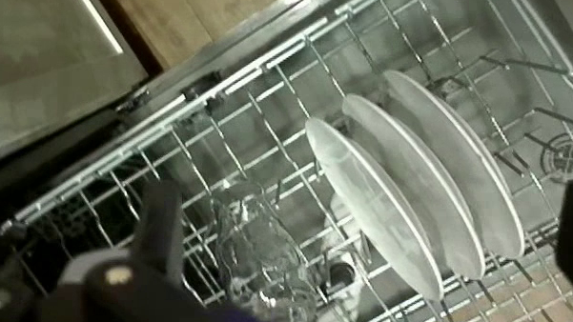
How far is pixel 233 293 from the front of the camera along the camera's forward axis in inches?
29.84

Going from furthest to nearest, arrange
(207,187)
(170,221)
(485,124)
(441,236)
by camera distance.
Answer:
(485,124)
(207,187)
(441,236)
(170,221)

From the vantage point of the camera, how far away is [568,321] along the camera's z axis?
0.774 meters

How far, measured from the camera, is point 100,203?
2.456 feet

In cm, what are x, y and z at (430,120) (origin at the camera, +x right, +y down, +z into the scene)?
(12.2, -3.5, 60.2)

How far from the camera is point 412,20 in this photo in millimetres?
1056

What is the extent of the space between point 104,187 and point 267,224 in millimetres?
181

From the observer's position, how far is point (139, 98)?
3.736 feet

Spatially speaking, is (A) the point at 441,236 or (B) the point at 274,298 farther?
(B) the point at 274,298

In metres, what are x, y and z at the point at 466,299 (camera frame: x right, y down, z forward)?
(0.186, 0.144, 0.745)

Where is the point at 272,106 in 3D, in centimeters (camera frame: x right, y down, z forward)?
(-1.6, -5.9, 74.7)

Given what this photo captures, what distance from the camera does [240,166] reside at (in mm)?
722

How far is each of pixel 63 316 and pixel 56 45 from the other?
85.5 centimetres

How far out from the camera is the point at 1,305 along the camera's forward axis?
0.103 metres

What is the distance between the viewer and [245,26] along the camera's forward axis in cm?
111.4

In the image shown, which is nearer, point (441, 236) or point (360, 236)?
point (441, 236)

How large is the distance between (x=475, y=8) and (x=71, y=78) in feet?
1.937

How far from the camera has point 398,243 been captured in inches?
26.42

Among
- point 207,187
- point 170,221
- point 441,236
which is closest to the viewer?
point 170,221

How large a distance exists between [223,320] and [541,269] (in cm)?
72.5

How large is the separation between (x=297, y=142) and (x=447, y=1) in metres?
0.441

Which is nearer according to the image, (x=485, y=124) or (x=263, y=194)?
(x=263, y=194)

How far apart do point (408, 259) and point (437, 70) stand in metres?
0.483
